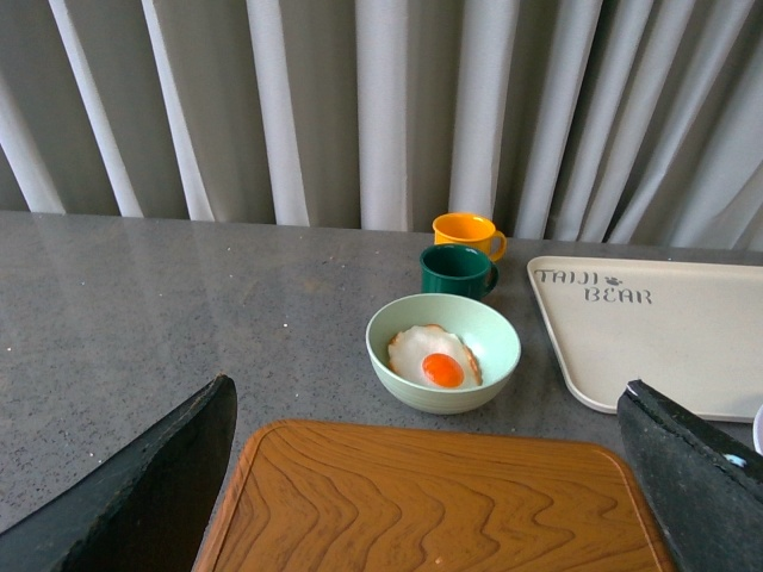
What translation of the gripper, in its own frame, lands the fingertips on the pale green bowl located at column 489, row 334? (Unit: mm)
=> right by 91 millimeters / down by 182 millimeters / forward by 281 millimeters
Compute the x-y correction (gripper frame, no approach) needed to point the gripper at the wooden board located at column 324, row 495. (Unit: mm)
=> left by 47 millimeters / down by 213 millimeters
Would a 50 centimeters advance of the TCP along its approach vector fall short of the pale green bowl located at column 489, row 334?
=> no
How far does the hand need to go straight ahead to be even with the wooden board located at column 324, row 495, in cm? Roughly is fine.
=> approximately 13 centimeters
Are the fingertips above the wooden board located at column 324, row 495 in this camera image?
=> yes
